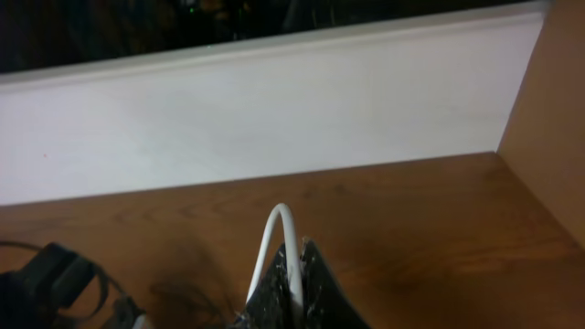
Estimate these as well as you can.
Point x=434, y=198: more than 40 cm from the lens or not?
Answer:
yep
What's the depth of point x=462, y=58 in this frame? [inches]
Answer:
26.4 in
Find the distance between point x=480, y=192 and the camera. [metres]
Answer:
0.743 m
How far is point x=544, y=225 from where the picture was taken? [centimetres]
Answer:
65.1 cm
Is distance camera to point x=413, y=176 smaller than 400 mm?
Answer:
nope
